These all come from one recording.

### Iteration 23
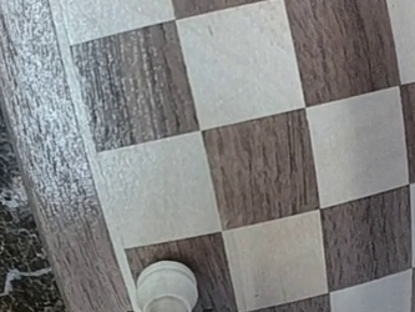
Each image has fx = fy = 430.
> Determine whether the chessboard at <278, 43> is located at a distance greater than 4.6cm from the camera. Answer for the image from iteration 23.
yes
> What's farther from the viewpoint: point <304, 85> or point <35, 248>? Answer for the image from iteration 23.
Probably point <35, 248>.

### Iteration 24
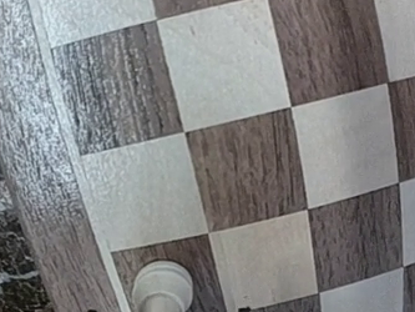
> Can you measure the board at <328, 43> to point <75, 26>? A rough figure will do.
My estimate is 7cm.
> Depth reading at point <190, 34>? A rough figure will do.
The camera is 11cm from point <190, 34>.
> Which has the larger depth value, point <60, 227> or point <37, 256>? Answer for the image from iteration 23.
The more distant is point <37, 256>.
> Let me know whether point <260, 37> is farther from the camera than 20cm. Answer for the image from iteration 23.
no
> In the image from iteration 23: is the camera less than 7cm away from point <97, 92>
no
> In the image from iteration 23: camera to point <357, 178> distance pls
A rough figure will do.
Maybe 12cm.
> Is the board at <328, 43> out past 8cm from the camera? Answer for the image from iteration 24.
yes
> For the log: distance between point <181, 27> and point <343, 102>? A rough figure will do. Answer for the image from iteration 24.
Just about 5cm.
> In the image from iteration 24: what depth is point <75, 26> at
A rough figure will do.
Around 10cm.
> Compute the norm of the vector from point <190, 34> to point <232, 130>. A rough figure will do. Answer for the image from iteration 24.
Somewhere around 3cm.
